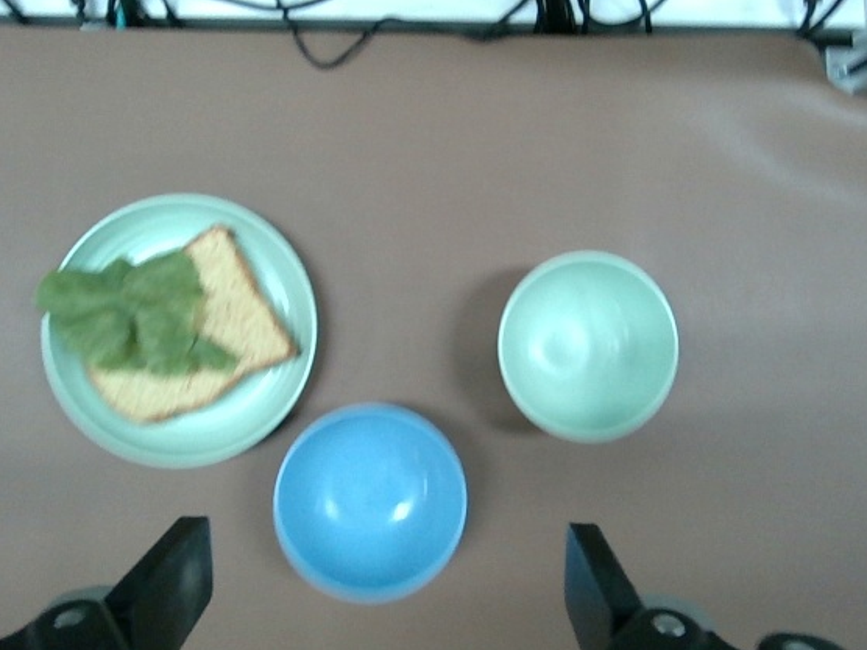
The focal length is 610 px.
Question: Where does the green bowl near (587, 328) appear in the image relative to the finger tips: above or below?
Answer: above

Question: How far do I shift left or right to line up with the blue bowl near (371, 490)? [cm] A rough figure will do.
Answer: left: 3cm

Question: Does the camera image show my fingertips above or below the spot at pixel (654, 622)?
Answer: above

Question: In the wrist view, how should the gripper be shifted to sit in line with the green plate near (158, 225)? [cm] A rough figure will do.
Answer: left: 20cm, up: 11cm

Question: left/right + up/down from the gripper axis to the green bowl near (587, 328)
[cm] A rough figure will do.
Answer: right: 14cm, up: 3cm

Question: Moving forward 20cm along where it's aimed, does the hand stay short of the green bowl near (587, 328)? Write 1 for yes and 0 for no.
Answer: 1

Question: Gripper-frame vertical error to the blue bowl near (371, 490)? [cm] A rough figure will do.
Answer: down: 9cm

